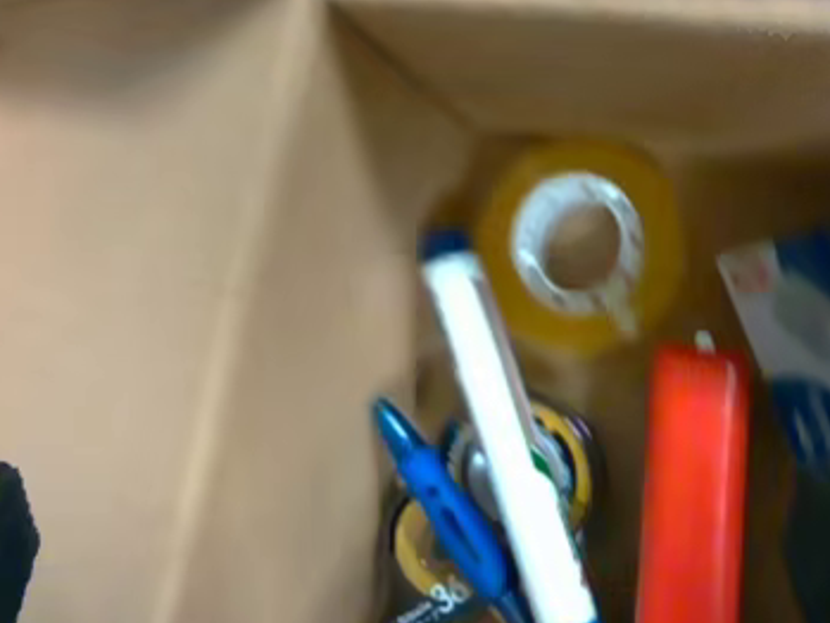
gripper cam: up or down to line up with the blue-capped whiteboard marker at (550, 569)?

Down.

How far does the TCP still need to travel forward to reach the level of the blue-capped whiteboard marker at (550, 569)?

5.7 centimetres.

